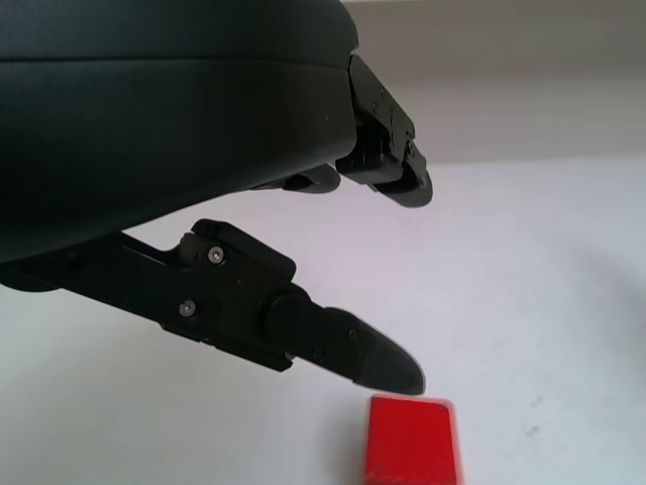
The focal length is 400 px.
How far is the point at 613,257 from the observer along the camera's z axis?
0.35 meters

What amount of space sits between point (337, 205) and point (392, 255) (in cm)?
10.4

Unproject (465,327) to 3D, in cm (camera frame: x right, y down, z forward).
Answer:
(11.2, 6.9, 30.8)

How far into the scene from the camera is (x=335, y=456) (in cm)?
24.0

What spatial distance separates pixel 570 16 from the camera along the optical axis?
513 millimetres

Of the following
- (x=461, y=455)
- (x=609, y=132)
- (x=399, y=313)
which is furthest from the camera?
(x=609, y=132)

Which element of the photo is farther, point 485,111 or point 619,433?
point 485,111

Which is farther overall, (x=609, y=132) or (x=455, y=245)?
(x=609, y=132)

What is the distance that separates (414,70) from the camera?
54.8 cm

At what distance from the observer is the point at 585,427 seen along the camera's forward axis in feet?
0.80

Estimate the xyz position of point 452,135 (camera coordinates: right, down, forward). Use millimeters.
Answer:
(176, -139, 532)

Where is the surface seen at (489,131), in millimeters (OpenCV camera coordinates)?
(223, -143, 527)

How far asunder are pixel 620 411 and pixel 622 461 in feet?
0.11

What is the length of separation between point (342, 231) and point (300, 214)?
5.7 cm

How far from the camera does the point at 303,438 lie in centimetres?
25.1

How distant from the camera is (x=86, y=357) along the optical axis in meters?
0.32

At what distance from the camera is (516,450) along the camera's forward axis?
0.24 meters

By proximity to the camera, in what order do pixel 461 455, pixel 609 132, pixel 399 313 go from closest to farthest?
pixel 461 455
pixel 399 313
pixel 609 132

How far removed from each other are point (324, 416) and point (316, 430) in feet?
0.04

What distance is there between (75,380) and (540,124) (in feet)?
1.92

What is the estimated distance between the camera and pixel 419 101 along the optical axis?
545 mm

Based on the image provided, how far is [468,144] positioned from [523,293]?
26.2 centimetres
